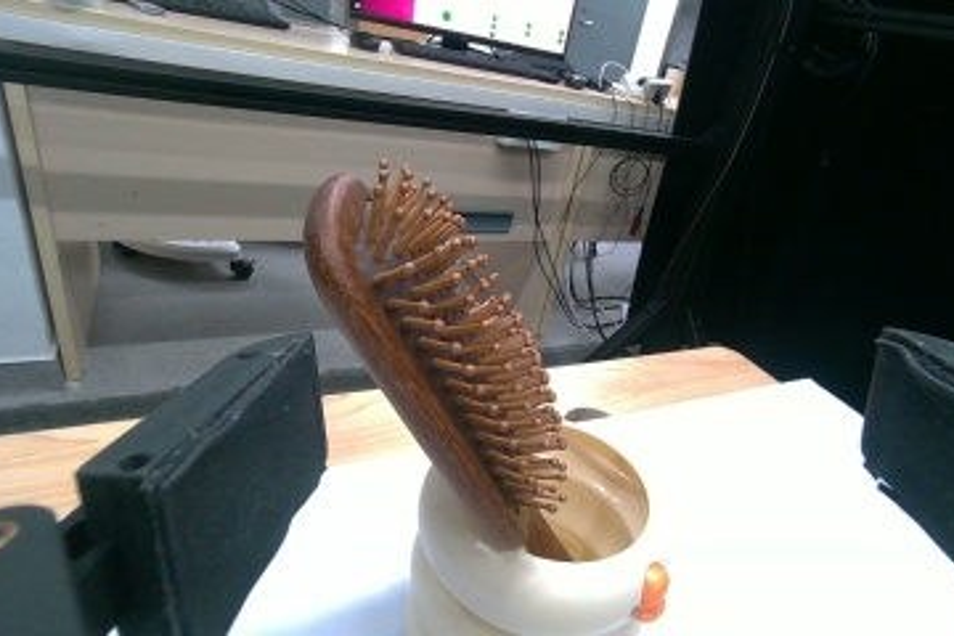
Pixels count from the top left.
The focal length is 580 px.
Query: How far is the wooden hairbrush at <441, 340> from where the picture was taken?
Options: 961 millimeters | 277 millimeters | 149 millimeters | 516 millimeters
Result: 149 millimeters
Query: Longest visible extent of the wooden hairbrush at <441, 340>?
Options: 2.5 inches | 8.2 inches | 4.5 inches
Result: 4.5 inches
